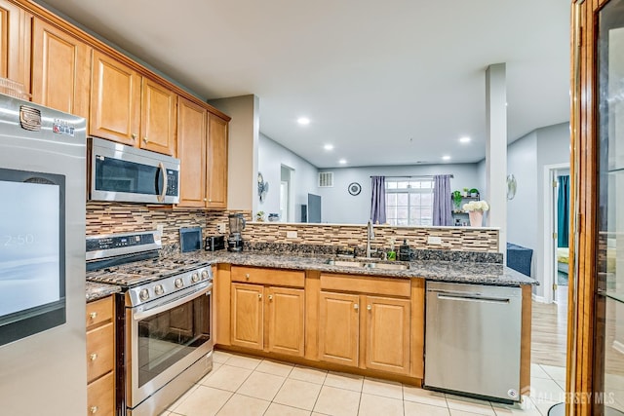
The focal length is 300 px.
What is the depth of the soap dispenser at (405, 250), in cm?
266.4
